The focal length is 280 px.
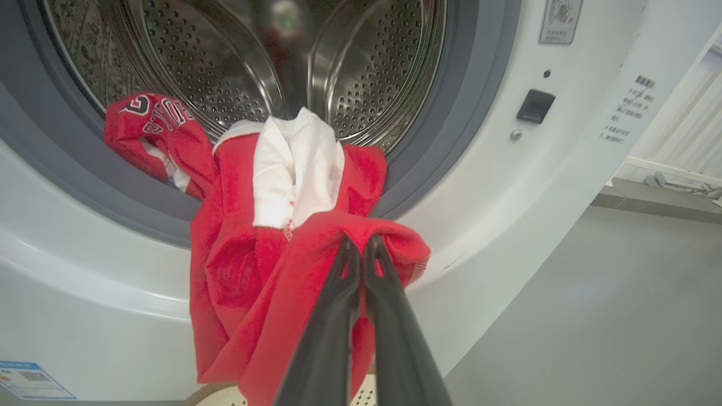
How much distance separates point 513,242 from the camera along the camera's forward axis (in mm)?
249

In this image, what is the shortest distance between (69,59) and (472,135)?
302 mm

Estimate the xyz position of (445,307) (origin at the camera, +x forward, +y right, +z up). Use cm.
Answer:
(30.0, 9.3, -12.2)

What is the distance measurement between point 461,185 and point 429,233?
53 mm

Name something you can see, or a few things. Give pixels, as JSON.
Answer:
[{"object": "red cloth", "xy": [271, 270]}, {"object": "blue label", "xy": [31, 380]}, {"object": "steel drum", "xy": [361, 62]}]

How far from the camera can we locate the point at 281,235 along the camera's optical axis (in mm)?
177

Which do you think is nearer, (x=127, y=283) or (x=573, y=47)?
(x=573, y=47)

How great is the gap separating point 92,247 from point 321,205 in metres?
0.184

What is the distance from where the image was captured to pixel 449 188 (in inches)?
8.83

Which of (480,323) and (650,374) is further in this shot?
(650,374)

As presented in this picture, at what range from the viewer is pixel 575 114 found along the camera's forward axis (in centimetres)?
19.0

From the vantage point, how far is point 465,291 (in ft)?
0.939

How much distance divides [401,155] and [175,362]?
328mm

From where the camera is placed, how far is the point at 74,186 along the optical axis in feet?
0.582

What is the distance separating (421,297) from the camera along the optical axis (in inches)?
11.08

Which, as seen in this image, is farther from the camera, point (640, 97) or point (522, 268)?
point (522, 268)

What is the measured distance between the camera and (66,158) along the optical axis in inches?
6.70

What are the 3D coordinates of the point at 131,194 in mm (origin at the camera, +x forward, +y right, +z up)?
(198, -168, 1)
